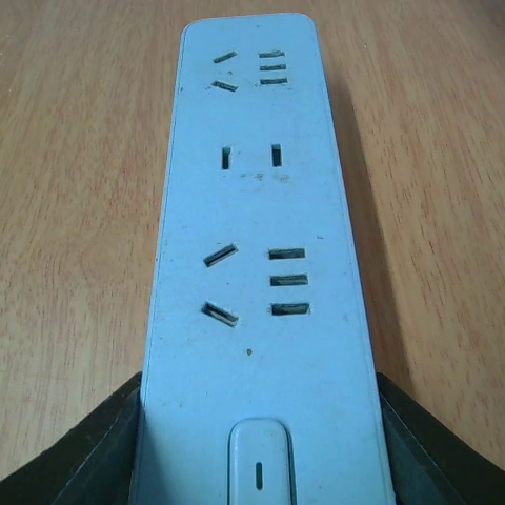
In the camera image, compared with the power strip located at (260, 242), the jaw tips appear lower.
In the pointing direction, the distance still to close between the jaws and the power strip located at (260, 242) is 0.01 meters.
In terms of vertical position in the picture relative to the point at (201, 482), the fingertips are further up.
